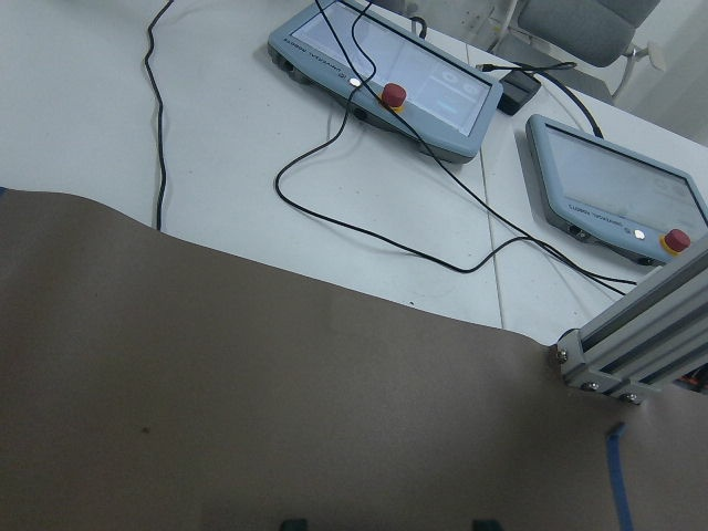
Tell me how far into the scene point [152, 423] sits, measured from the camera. About 9.5 inches.
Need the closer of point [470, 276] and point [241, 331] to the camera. Looks like point [241, 331].
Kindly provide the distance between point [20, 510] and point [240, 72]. I'd say 20.6 inches.
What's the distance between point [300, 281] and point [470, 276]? That's roughly 10.5 inches.
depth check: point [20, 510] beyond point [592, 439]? nope
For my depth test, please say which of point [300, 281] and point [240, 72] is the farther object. Farther: point [240, 72]
